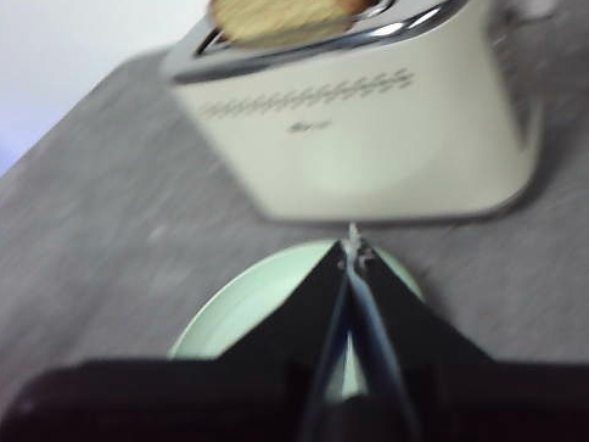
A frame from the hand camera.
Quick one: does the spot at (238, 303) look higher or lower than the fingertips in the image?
lower
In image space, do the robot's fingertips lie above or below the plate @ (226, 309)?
above
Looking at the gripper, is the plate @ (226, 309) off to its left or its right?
left
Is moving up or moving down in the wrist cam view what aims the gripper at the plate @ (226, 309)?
down
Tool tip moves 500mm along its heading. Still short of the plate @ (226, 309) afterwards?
nope
